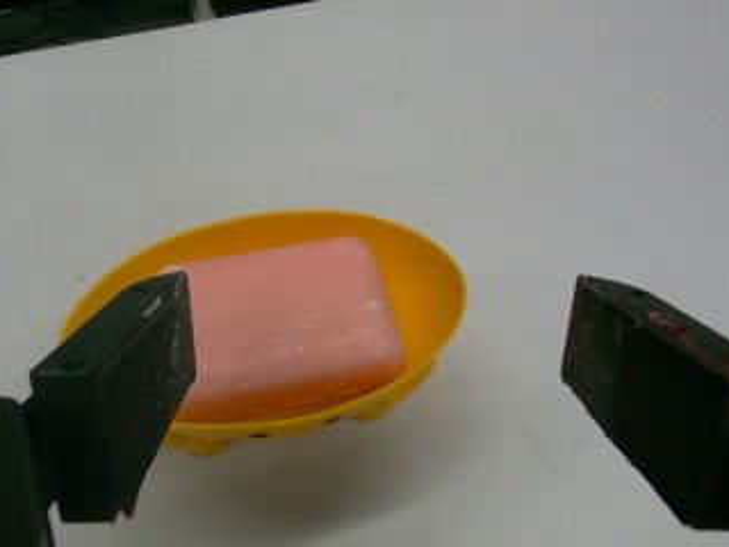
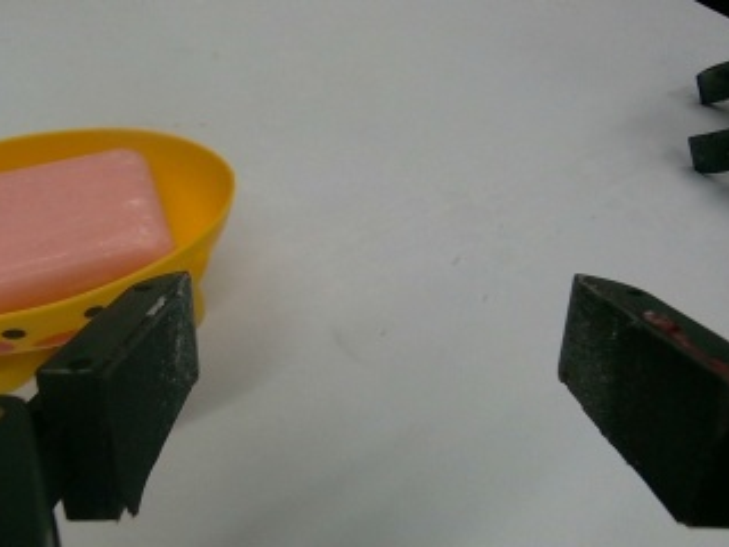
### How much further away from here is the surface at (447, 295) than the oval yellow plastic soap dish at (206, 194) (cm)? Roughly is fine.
5cm

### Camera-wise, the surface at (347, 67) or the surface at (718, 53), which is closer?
the surface at (347, 67)

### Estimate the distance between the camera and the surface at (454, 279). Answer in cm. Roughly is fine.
23cm

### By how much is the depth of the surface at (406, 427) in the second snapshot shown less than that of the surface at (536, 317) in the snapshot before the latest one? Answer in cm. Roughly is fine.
4cm

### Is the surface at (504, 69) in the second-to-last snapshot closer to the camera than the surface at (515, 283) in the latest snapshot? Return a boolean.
false

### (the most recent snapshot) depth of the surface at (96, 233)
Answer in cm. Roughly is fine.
15cm

